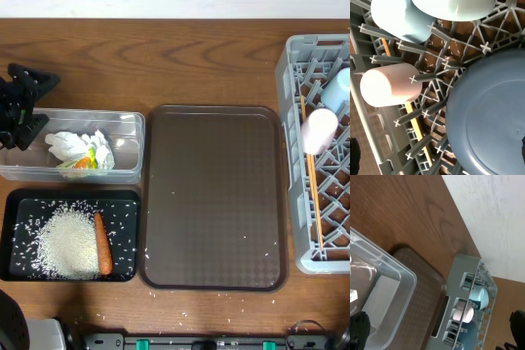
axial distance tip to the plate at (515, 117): 3.2 inches
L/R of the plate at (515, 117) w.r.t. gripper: Right
